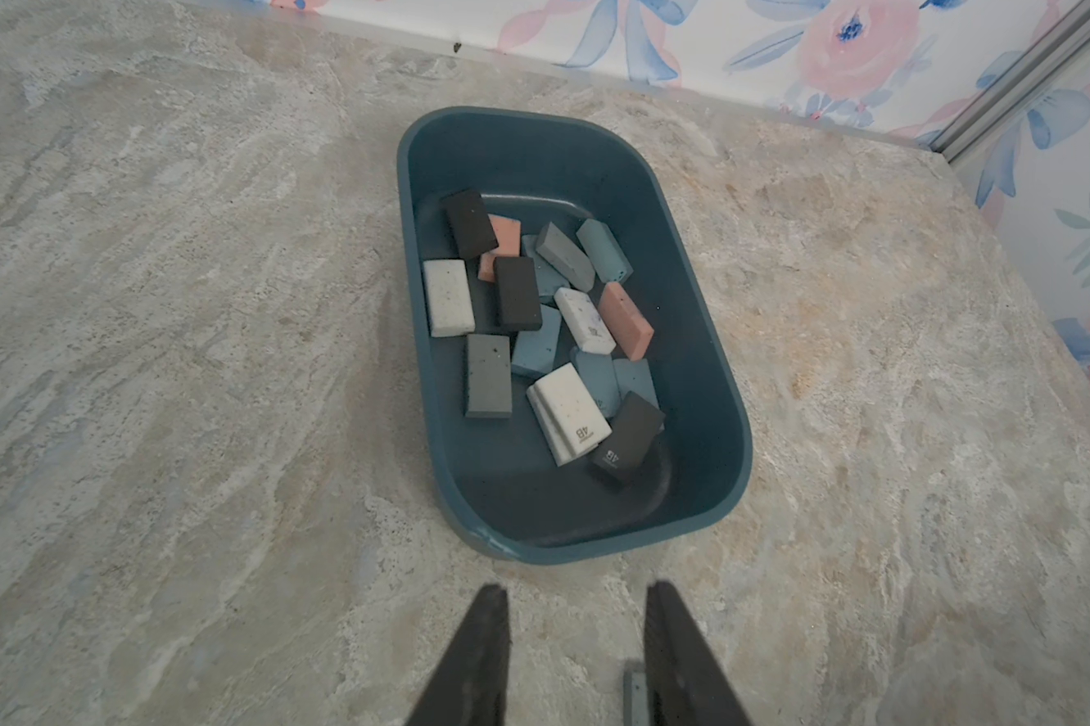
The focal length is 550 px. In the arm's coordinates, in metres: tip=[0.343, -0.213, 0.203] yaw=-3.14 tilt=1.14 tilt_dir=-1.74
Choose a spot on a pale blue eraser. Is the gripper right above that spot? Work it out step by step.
Pale blue eraser: at (594, 233)
Where the gripper would land: (427, 677)
Offset right in the picture ≈ 0.069 m
Offset up in the picture ≈ 0.240 m
Picture right, in the arm's axes = (cos(yaw), sin(yaw)) = (cos(-3.14), sin(-3.14)) = (-1.000, -0.002)
Picture up, in the arm's axes = (-sin(yaw), cos(yaw)) = (0.002, -1.000)
Move = offset right × picture right + offset up × picture up = 0.069 × (-1.000, -0.002) + 0.240 × (0.002, -1.000) = (-0.069, -0.240) m
New position = tip + move = (0.343, -0.213) + (-0.069, -0.240) = (0.274, -0.453) m
Length of the move = √((-0.069)² + (-0.240)²) = 0.250 m
Lined up (within 0.02 m)? 0.250 ≥ 0.02, so no
